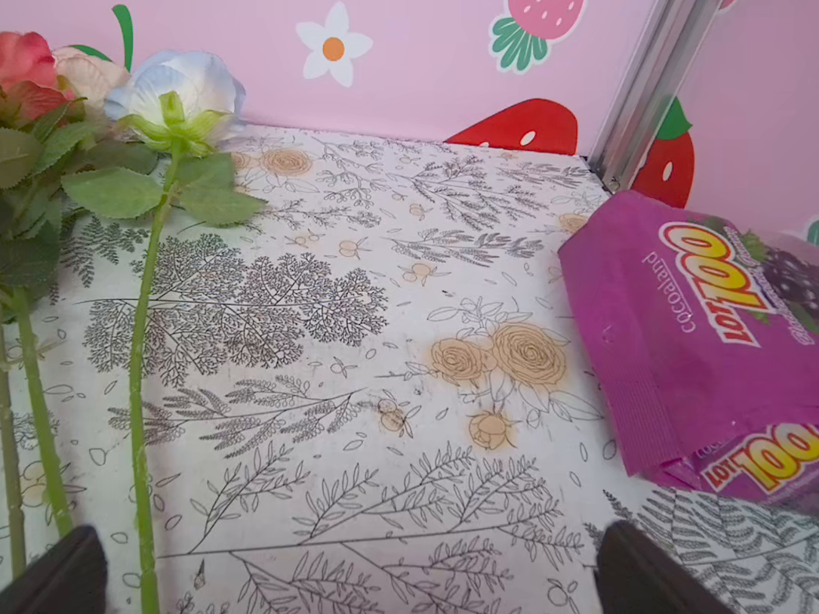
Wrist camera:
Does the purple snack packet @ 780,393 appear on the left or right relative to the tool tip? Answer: My answer: right.
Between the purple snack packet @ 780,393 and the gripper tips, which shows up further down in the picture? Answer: In the picture, the gripper tips appear further down.
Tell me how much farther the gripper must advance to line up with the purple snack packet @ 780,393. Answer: Estimated 8.6 centimetres.
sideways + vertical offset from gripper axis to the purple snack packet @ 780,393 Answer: Move 16.2 centimetres to the right and 3.7 centimetres down.
